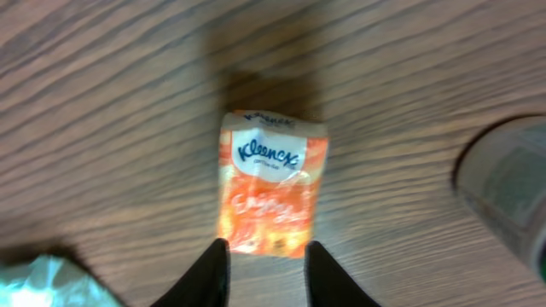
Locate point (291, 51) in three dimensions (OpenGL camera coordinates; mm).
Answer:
(10, 48, -133)

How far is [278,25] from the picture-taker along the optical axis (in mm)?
127

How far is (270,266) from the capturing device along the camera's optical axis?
20.2cm

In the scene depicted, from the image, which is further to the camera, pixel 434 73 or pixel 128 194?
pixel 128 194

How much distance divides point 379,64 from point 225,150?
8.7 cm

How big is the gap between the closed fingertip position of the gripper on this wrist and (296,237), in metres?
0.035

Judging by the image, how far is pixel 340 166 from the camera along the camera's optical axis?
0.164 metres

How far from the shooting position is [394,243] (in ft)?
0.637

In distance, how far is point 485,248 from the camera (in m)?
0.199

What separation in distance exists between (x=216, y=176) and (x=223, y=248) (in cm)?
8.0

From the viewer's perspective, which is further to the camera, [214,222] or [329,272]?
[214,222]

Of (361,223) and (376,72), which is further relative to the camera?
(361,223)

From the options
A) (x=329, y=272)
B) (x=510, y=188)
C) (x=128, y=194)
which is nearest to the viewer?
(x=329, y=272)

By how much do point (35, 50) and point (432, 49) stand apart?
191 millimetres

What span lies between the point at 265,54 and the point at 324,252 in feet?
0.310

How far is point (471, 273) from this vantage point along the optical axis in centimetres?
21.1

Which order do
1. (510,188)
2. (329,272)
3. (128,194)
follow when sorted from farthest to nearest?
(128,194) > (510,188) > (329,272)

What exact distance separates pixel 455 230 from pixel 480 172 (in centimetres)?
6.1

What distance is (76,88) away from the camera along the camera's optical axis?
13.8 cm

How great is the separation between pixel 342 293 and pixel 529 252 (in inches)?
4.33

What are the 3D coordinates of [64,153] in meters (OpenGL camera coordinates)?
(-0.117, 0.000, -0.155)

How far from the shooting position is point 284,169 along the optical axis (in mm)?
117

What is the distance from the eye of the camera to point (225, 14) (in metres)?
0.125

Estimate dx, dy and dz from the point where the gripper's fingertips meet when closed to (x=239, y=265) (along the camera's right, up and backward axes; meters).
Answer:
(-0.023, -0.047, -0.105)

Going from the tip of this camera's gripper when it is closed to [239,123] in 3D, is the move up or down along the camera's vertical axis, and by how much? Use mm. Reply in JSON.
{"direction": "up", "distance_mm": 47}

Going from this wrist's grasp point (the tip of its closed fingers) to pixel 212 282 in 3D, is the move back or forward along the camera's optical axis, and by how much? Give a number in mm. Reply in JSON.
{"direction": "back", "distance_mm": 19}

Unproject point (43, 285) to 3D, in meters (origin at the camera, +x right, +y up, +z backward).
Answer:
(-0.136, -0.080, -0.164)
